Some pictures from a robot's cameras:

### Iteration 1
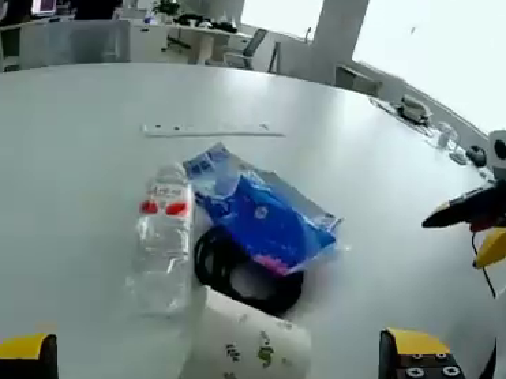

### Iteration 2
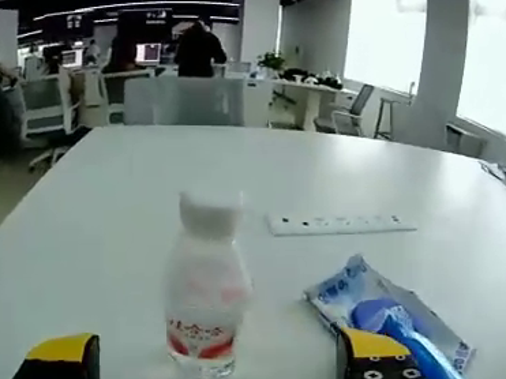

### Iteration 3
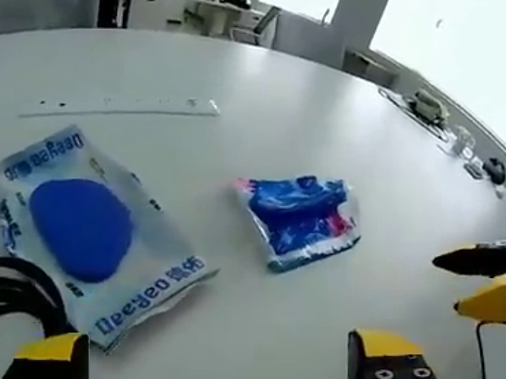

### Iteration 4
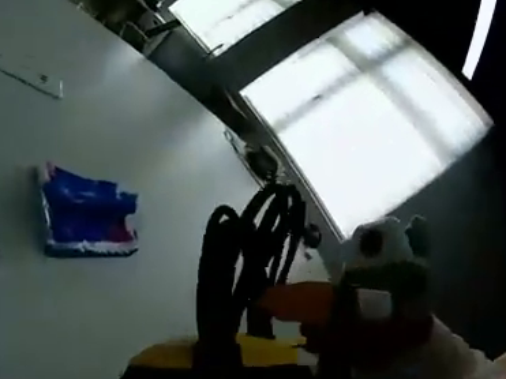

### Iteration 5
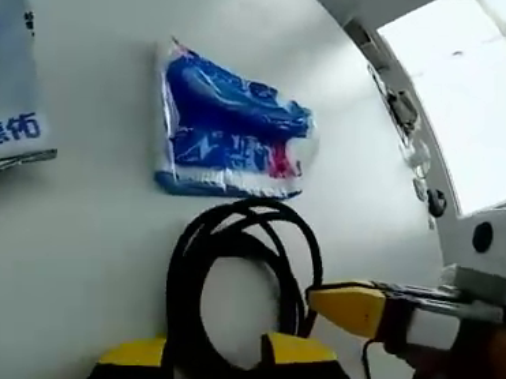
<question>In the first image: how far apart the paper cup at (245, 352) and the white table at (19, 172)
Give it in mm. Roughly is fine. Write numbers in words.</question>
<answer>Three hundred sixty-two millimetres</answer>
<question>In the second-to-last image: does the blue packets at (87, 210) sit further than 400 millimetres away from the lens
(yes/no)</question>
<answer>No</answer>
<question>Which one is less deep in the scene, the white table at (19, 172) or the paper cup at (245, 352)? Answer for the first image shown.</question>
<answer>The paper cup</answer>
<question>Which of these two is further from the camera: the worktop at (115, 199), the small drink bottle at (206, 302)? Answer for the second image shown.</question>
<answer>The worktop</answer>
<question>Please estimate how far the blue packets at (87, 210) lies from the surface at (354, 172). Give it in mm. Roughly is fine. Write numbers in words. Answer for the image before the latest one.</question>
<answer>Two thousand two hundred fifty-one millimetres</answer>
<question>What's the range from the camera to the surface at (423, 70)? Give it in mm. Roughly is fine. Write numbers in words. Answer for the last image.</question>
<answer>One thousand nine hundred forty-nine millimetres</answer>
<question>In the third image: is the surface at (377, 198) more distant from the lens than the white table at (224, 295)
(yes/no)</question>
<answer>Yes</answer>
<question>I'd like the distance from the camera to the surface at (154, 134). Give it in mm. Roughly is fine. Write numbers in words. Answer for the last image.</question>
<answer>One hundred fifty millimetres</answer>
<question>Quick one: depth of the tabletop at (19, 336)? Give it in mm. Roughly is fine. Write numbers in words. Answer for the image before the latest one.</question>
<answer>One hundred thirty-five millimetres</answer>
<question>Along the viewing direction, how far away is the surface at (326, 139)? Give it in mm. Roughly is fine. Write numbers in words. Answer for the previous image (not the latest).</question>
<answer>Two thousand four hundred twenty-four millimetres</answer>
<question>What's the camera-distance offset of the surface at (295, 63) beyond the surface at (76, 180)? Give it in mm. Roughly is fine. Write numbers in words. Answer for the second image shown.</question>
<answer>Five thousand one hundred sixty millimetres</answer>
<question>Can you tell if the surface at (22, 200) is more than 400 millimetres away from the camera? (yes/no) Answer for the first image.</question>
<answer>No</answer>
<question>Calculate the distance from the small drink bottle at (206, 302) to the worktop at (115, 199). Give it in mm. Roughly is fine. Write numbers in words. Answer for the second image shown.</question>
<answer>Three hundred seventy-four millimetres</answer>
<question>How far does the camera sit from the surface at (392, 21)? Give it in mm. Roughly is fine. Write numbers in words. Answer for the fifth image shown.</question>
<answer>Two thousand sixty-seven millimetres</answer>
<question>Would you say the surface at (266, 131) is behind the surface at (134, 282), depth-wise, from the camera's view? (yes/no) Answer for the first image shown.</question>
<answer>Yes</answer>
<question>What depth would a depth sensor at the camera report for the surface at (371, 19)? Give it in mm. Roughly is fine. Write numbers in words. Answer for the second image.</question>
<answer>Three thousand three hundred seventy-four millimetres</answer>
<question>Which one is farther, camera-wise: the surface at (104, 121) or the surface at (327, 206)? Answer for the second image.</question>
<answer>The surface at (104, 121)</answer>
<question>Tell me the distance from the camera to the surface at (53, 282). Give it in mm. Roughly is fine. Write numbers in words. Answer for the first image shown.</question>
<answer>One hundred ninety-seven millimetres</answer>
